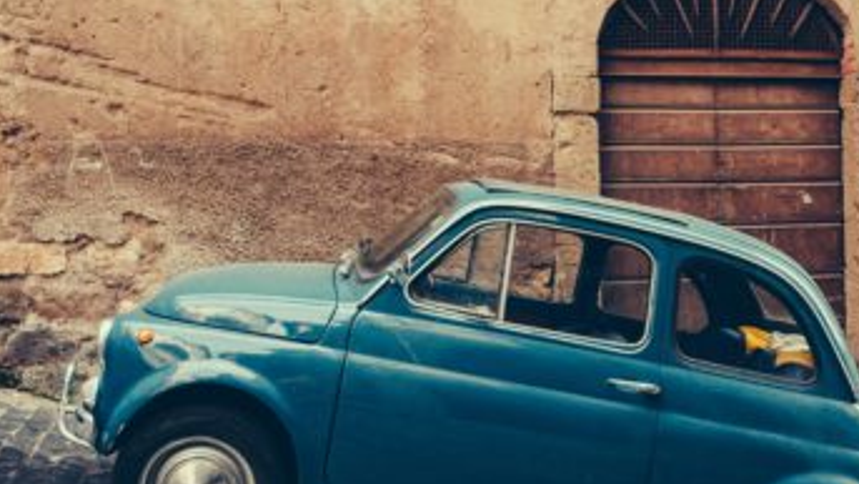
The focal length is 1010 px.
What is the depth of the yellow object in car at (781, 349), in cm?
421.9
